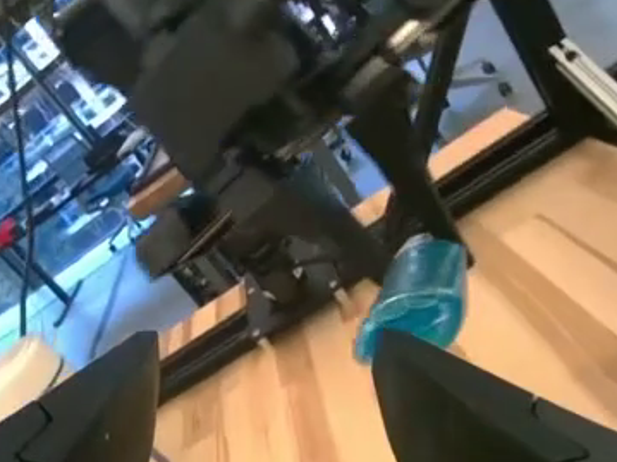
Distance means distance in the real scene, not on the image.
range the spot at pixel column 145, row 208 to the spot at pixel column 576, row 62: 163.1 cm
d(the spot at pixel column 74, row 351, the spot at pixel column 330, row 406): 353.3 cm
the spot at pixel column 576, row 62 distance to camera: 58.3 cm
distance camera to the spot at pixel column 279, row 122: 21.0 cm
